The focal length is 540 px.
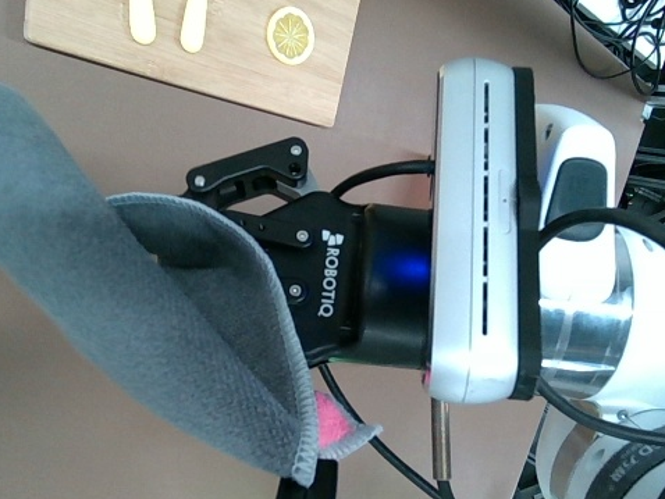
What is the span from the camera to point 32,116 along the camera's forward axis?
0.188m

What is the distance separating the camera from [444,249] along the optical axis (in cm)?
20.2

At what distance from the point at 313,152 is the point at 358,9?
172 mm

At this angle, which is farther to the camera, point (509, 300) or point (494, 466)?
point (494, 466)

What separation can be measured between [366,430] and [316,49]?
520 mm

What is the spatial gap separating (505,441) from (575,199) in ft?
3.579

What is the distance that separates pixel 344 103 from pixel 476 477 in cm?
89.3

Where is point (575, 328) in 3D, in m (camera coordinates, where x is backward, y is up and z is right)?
(-0.230, -0.035, 0.106)

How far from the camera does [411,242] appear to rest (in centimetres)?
21.4

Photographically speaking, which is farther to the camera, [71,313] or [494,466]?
[494,466]

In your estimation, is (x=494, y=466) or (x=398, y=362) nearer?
(x=398, y=362)

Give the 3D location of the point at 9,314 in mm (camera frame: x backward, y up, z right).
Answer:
(-513, -63, -307)

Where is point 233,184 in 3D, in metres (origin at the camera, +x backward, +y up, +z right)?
(-0.231, 0.027, -0.042)

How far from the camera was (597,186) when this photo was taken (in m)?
0.250

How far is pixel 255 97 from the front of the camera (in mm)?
589

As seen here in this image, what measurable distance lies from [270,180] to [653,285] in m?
0.172

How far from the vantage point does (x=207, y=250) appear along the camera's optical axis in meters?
0.195

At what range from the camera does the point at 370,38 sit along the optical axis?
0.676 meters

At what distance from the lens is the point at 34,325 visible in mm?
529

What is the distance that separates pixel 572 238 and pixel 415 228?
6.4 centimetres

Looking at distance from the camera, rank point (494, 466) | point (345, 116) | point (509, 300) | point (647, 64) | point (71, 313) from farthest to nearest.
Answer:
point (494, 466) > point (647, 64) > point (345, 116) > point (509, 300) > point (71, 313)

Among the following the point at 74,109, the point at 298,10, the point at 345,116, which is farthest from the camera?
the point at 345,116

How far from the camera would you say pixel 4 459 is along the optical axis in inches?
21.34
